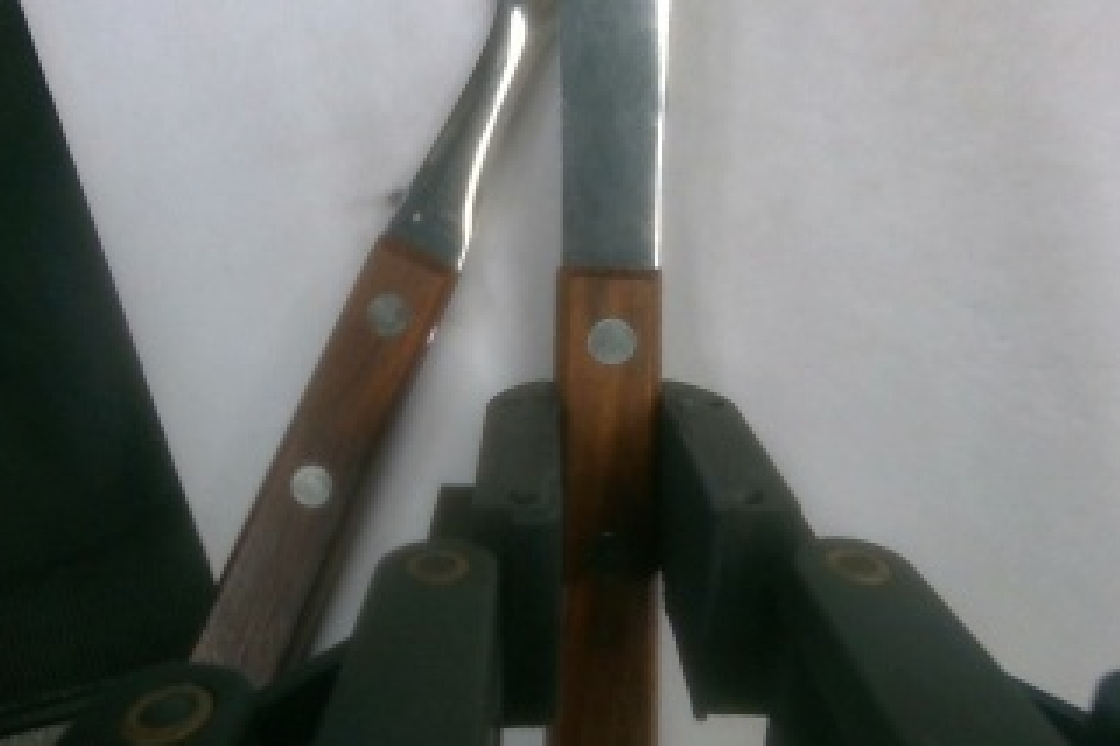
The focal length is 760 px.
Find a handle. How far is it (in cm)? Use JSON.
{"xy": [278, 576], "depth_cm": 11.3}
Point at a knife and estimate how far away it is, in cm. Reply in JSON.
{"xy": [593, 299], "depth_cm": 8.3}
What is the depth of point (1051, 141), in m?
0.127
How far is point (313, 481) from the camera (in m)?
0.113
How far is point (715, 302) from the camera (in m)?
0.124
